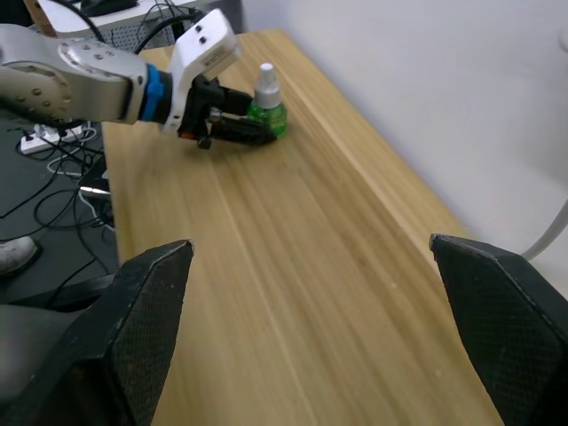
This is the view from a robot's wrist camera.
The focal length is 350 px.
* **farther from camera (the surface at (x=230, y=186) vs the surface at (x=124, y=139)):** The surface at (x=124, y=139)
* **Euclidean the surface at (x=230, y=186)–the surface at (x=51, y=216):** 97.4 centimeters
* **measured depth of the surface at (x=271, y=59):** 50.5 centimeters
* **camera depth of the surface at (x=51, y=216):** 105.6 centimeters
